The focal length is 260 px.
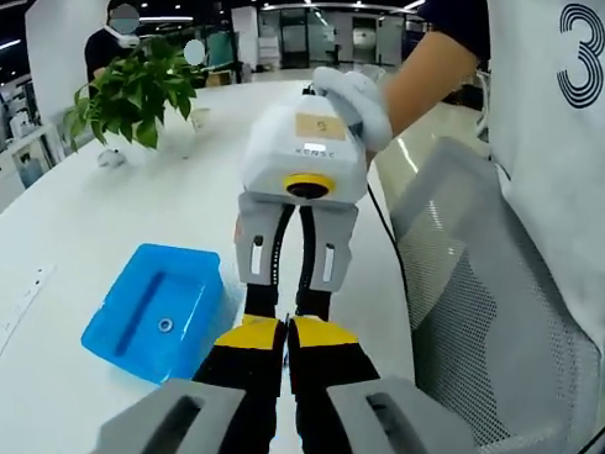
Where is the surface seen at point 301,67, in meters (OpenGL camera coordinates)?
(0.043, 3.830, -5.436)

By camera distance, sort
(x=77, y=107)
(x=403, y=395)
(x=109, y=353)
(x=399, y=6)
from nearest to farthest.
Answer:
(x=403, y=395) < (x=109, y=353) < (x=77, y=107) < (x=399, y=6)

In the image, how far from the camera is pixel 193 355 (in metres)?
0.230

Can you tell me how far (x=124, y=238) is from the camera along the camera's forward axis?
1.262ft

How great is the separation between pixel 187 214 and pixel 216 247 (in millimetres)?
116

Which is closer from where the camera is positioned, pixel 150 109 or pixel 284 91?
pixel 150 109

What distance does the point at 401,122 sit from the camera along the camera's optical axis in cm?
25.2

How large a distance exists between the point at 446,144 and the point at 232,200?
37.8 centimetres

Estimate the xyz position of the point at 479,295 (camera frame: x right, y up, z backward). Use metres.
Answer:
(0.195, -0.080, -0.232)

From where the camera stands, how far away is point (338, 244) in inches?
7.10

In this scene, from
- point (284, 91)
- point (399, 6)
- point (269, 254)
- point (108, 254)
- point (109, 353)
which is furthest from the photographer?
point (399, 6)

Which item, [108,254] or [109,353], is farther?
[108,254]

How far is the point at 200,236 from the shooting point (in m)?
0.396

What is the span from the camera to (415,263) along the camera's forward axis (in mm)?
376

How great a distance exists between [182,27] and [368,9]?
4386 millimetres

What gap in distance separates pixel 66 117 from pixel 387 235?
795 mm

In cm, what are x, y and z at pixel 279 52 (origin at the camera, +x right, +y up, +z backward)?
(-48.8, 418.8, -524.5)

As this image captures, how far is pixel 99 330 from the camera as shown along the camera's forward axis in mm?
204

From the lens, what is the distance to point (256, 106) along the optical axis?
1.010 meters

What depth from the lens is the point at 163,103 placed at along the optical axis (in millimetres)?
521

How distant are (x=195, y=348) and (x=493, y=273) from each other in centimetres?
32.3

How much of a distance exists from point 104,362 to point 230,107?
1.071 meters

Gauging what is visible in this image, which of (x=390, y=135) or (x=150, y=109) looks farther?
(x=150, y=109)
